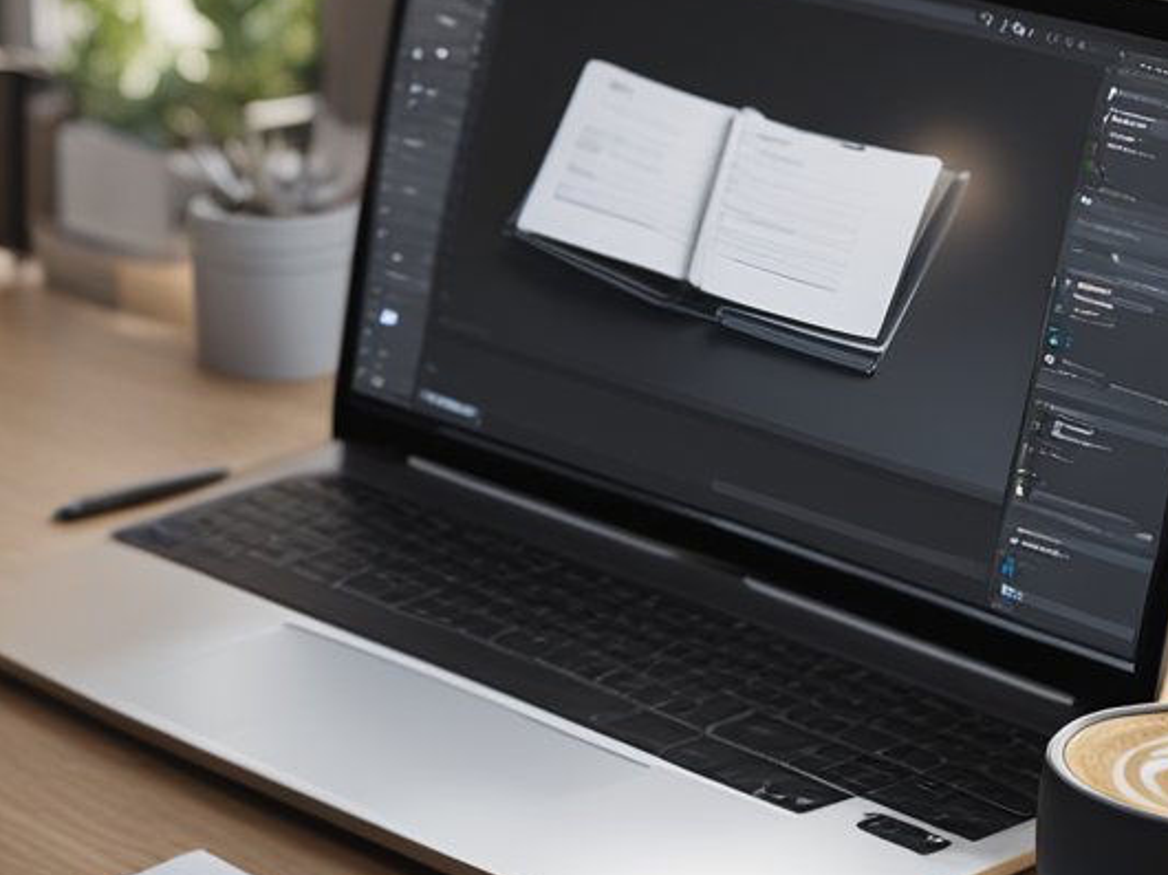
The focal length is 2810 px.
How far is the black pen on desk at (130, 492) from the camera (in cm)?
142.9
